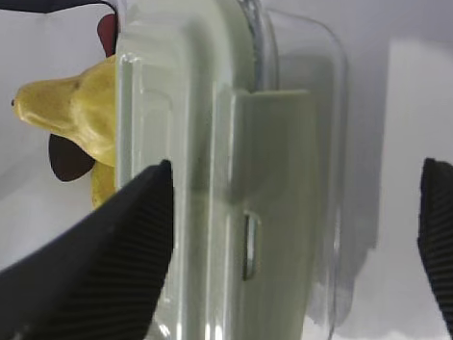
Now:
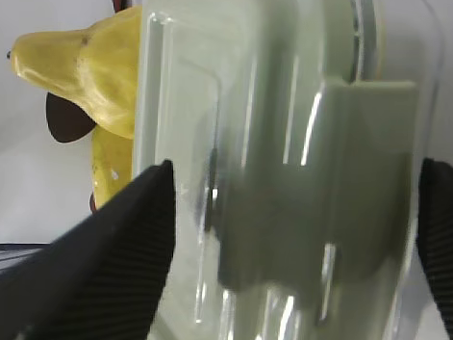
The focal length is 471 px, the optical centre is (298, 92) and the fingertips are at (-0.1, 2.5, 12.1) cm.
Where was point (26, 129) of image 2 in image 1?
[32, 171]
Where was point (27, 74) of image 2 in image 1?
[29, 117]
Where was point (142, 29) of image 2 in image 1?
[117, 69]
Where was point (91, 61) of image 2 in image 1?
[83, 101]
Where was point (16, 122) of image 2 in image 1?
[23, 166]
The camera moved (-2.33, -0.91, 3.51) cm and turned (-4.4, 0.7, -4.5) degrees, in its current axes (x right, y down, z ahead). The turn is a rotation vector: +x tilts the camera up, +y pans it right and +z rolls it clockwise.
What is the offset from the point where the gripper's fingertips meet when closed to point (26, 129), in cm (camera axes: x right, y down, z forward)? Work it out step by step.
In image 1: (32, 171)
Lens distortion: small
Without the rotation = (32, 171) rotated by (4.4, -0.7, 4.5) degrees = (23, 113)
Disparity in y = 113 - 129 = -16 px
Pixels from centre = 113 - 92 = 21 px
Depth = (focal length * move down - pixels from centre * move ahead) / disparity = (471 * (-0.91) - 21 * 3.51) / (-16) = (-428.61 - 73.71) / (-16) = -502.32 / (-16) = 31.4 cm
Right of the camera ≈ -17.9 cm
Down from the camera ≈ 2.5 cm
Offset = (right, down, depth) - fingertips = (-17.9, 2.5, 31.4) - (-0.1, 2.5, 12.1) = (-17.8, 0.0, 19.3) cm
Between the fingers? no
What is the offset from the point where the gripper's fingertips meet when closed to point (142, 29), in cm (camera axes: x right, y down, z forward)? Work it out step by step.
In image 1: (117, 69)
Lens distortion: small
Without the rotation = (117, 69) rotated by (4.4, -0.7, 4.5) degrees = (113, 18)
Disparity in x = 113 - 142 = -29 px
Pixels from centre = 113 - 298 = -185 px
Depth = (focal length * move right - pixels from centre * move ahead) / disparity = (471 * (-2.33) - (-185) * 3.51) / (-29) = (-1097.43 - (-649.35)) / (-29) = -448.08 / (-29) = 15.5 cm
Right of the camera = (x - centre x) * depth / focal length = (142 - 298) * 15.5 / 471 = -5.1 cm
Down from the camera = (y - centre y) * depth / focal length = (29 - 92) * 15.5 / 471 = -2.1 cm
Offset = (right, down, depth) - fingertips = (-5.1, -2.1, 15.5) - (-0.1, 2.5, 12.1) = (-5.0, -4.6, 3.4) cm
Between the fingers? no
